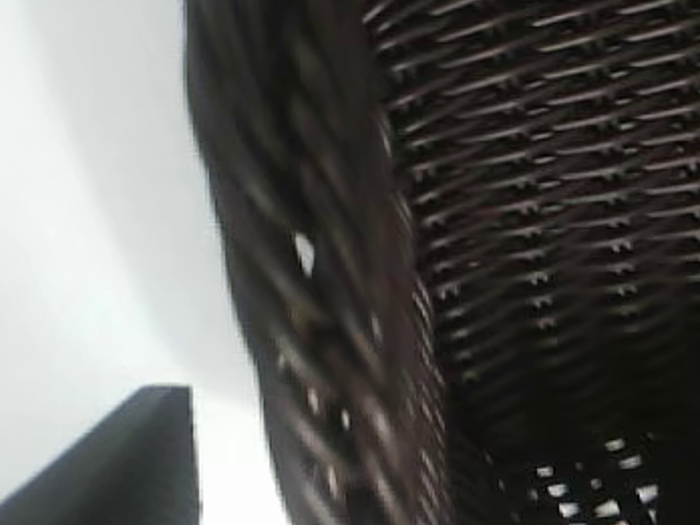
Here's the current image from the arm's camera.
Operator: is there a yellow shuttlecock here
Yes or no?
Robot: no
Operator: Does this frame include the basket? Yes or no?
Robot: yes
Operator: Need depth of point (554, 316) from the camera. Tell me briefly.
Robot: Looks like 23.8 centimetres.
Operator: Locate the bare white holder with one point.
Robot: I'd need a view that shows the bare white holder, and this one doesn't.
